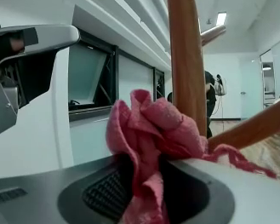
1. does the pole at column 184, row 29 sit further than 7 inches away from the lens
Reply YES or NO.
NO
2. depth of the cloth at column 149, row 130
4.0 inches
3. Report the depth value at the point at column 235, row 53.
130.9 inches
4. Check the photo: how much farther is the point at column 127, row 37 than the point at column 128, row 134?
53.3 inches
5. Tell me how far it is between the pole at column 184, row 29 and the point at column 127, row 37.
63.4 inches
